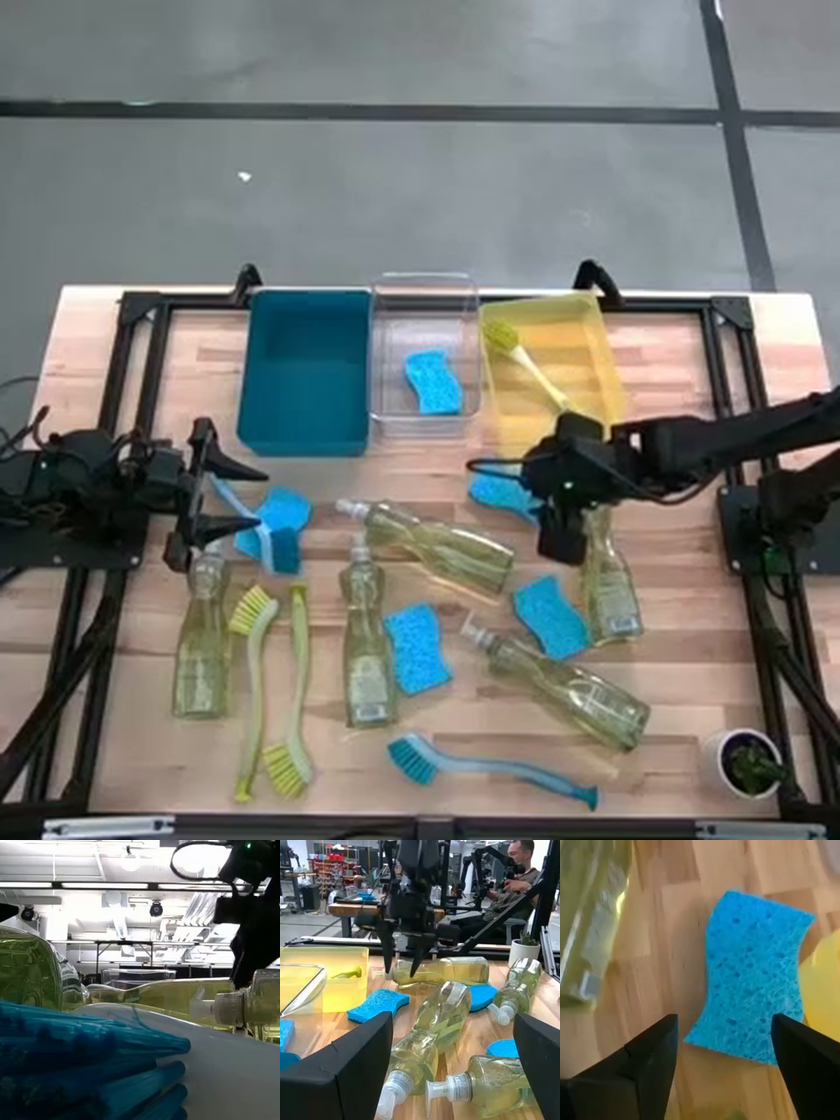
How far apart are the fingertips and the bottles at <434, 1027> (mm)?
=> 264 millimetres
